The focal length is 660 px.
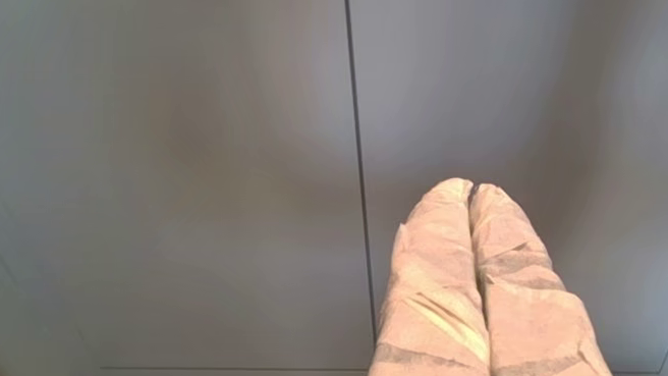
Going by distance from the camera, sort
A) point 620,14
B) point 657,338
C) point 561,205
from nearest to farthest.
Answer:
point 620,14 < point 561,205 < point 657,338

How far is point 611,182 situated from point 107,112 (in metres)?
0.578

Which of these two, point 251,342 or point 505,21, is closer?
point 505,21

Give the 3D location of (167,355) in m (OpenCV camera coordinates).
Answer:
(-0.258, 0.259, 1.057)

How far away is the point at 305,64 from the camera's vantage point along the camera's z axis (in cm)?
70.7

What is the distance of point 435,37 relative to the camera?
0.677m

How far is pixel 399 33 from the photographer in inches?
26.63

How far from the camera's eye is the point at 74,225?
87.7 cm

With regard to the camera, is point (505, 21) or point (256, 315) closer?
point (505, 21)

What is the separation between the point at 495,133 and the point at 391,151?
119 mm

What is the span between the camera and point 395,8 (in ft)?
2.166

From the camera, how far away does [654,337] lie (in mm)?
972

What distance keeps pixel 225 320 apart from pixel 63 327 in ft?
0.774

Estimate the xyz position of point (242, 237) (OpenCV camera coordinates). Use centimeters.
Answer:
(-11.8, 6.4, 88.0)

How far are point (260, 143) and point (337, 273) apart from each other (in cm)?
23.2

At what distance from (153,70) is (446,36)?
0.986ft

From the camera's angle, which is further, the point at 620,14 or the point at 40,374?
the point at 40,374

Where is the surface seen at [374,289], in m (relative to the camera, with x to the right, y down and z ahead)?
(0.053, 0.138, 0.914)

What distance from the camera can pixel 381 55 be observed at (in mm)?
696

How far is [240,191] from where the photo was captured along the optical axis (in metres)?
0.826

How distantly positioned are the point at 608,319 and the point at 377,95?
0.510 meters

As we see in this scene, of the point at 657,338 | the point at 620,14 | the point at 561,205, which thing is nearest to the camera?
the point at 620,14

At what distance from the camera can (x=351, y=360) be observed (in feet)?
3.446
